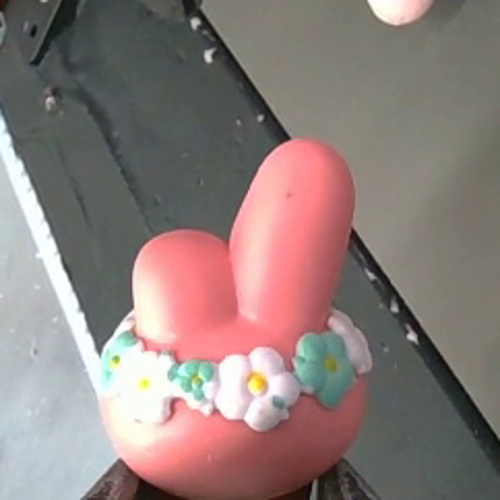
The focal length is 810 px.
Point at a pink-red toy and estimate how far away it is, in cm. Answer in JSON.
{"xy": [232, 370], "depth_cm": 11.6}
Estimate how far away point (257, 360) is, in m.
0.12
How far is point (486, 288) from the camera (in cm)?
19.6
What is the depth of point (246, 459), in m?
0.12
